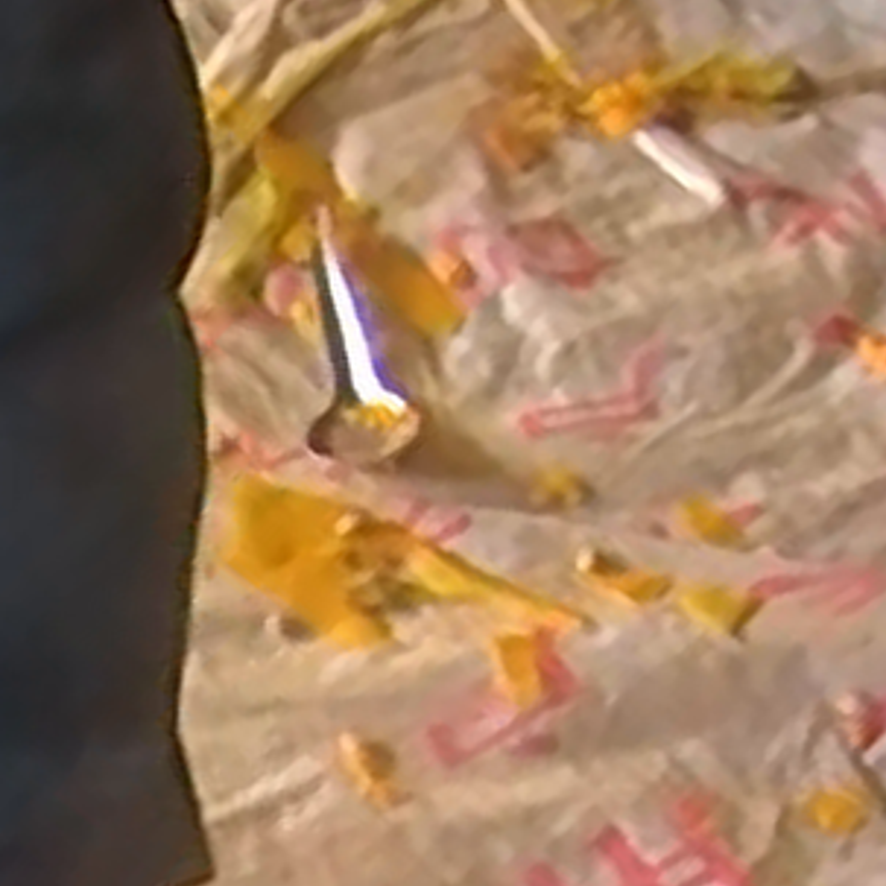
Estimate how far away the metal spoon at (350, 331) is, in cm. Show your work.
Edges: (326, 210), (318, 456)
Physical size across the line of sight ~ 9.8 cm
Apparent size = sqrt((326 - 318)**2 + (456 - 210)**2) = 246 px
Focal length ~ 2160 px
Depth = focal length * physical size / apparent size = 2160 * 9.8 / 246 = 86.0 cm
